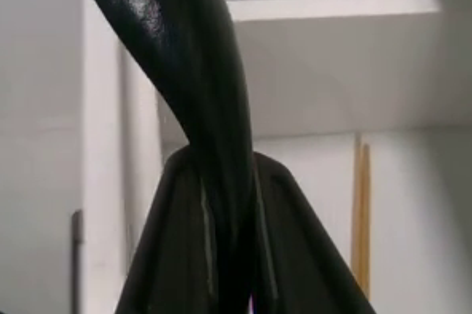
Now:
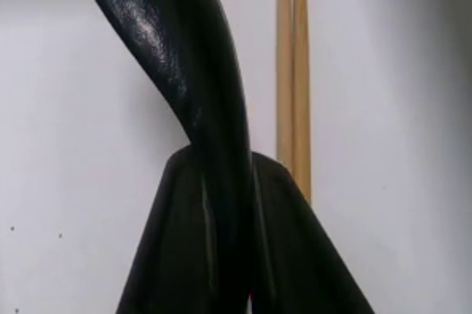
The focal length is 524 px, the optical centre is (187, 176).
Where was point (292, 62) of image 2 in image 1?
[364, 198]
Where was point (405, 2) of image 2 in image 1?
[425, 175]
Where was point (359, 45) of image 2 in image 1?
[400, 194]
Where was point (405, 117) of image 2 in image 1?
[424, 232]
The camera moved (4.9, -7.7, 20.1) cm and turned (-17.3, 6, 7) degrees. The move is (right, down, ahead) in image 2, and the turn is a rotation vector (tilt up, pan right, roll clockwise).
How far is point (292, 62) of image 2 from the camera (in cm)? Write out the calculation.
Match in image 1: (364, 198)
Lens distortion: small
With the camera's turn undone = (364, 198) rotated by (17.3, -6, -7) degrees = (302, 20)
Disparity in y = 20 - 62 = -42 px
Pixels from centre = 20 - 176 = -156 px
Depth = (focal length * move down - pixels from centre * move ahead) / disparity = (524 * (-7.7) - (-156) * 20.1) / (-42) = (-4034.8 - (-3135.6)) / (-42) = -899.2 / (-42) = 21.4 cm
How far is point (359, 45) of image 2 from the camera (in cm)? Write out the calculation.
Match in image 1: (400, 194)
Lens distortion: small
With the camera's turn undone = (400, 194) rotated by (17.3, -6, -7) degrees = (337, 11)
Disparity in y = 11 - 45 = -34 px
Pixels from centre = 11 - 176 = -165 px
Depth = (focal length * move down - pixels from centre * move ahead) / disparity = (524 * (-7.7) - (-165) * 20.1) / (-34) = (-4034.8 - (-3316.5)) / (-34) = -718.3 / (-34) = 21.1 cm
